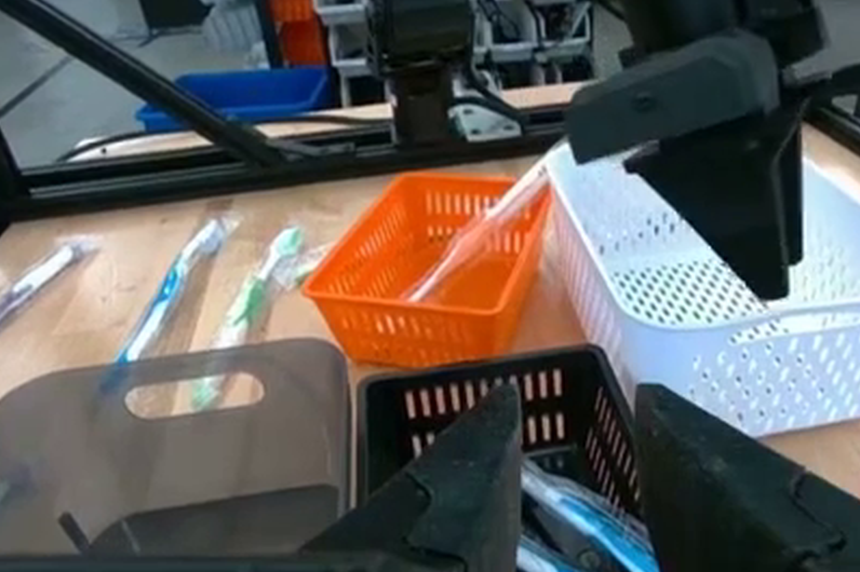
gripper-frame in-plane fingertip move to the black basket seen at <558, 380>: right by 13 millimetres, then down by 100 millimetres
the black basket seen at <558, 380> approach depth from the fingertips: 200 millimetres
